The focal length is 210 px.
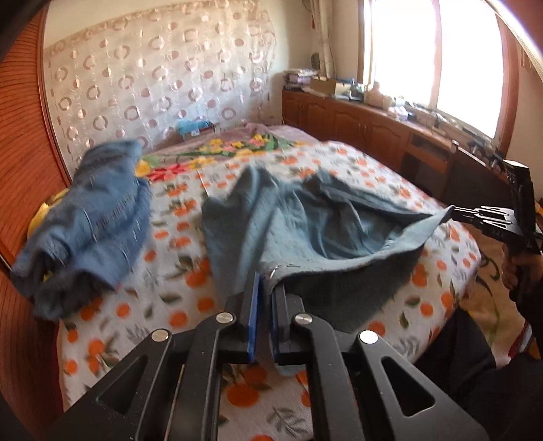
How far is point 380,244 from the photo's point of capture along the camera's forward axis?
0.23m

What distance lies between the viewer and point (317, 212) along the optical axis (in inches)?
10.00

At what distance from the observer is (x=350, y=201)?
10.27 inches

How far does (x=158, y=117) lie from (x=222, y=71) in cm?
75.4

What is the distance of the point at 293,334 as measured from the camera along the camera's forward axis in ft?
0.22

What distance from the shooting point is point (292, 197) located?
0.861 ft

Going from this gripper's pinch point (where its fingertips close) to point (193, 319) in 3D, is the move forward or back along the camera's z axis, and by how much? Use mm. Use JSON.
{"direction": "forward", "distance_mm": 62}

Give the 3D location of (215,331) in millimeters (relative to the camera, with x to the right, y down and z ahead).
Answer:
(-17, 36, 65)

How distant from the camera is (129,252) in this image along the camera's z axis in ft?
0.73

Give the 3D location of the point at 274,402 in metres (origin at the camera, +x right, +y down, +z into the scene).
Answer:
(0.007, 0.149, 0.133)

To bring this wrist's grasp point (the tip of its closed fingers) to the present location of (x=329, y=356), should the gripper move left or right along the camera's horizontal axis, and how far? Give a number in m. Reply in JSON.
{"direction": "right", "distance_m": 0.020}

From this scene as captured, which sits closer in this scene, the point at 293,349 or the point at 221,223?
the point at 293,349

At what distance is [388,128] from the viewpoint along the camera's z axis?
1.22 m

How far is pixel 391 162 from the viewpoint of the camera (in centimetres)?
132.2

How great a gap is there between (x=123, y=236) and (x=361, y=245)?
0.28 m

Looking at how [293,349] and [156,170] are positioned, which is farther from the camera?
[156,170]

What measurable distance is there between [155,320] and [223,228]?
131 mm

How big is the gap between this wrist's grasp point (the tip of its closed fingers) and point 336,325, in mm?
99

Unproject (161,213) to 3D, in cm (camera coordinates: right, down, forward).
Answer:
(-17.6, -2.3, 31.9)

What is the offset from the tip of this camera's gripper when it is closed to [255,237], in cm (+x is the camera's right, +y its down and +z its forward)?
(-1.0, -2.5, 7.2)

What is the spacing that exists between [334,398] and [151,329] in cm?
20.8

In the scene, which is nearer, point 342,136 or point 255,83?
point 342,136

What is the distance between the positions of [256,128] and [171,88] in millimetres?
973

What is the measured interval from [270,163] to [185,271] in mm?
299

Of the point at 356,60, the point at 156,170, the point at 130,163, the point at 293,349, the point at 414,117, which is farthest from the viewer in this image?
the point at 356,60

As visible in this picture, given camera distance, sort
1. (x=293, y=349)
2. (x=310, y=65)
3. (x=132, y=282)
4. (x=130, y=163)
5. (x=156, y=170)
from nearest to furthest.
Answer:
(x=293, y=349) → (x=132, y=282) → (x=130, y=163) → (x=156, y=170) → (x=310, y=65)

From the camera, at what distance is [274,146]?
1.19 metres
